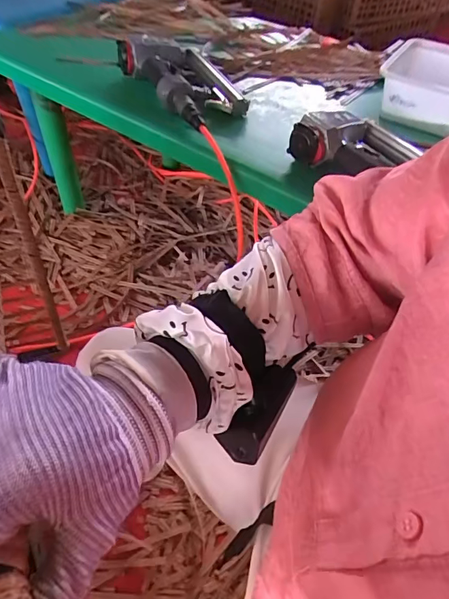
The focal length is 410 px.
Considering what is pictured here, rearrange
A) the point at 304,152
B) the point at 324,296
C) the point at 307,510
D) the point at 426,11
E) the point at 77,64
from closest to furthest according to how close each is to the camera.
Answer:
the point at 307,510 → the point at 324,296 → the point at 304,152 → the point at 77,64 → the point at 426,11

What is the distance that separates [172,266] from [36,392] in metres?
0.937

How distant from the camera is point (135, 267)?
1112 millimetres

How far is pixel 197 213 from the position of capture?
1.258m

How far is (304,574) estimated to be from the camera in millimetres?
181

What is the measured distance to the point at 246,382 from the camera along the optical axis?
24.0 cm

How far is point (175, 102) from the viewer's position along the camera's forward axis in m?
0.645

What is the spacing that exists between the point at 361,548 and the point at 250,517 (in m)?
0.265

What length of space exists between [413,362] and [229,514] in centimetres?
31.5

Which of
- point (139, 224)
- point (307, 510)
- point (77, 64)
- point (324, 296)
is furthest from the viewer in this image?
point (139, 224)

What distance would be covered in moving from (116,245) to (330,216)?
37.71 inches

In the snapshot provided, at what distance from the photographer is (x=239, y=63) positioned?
31.76 inches

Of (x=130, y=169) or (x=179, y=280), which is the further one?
(x=130, y=169)

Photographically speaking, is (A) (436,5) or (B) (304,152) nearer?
(B) (304,152)

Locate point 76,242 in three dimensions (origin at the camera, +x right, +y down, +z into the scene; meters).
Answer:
(-0.410, -0.157, 1.142)

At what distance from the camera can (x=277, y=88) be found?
29.77 inches

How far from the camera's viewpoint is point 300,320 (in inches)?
10.49

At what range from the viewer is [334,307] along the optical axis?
10.74 inches

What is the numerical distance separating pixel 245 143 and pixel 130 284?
53.7 centimetres

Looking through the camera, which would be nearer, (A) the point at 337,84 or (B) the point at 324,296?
(B) the point at 324,296

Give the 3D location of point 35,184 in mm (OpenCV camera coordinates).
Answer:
(-588, -357, 1283)

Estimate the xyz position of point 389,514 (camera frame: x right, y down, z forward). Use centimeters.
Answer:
(6.9, 9.0, 17.2)
